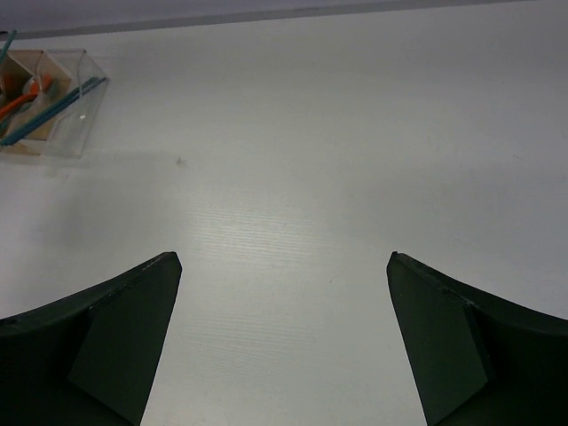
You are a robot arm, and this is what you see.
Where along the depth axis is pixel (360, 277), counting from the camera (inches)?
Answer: 15.9
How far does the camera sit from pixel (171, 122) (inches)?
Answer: 20.9
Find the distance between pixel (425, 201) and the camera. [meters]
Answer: 0.416
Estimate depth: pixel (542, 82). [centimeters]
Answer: 43.3
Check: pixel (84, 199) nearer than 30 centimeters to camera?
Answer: no
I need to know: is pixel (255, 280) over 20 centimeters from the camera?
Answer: yes
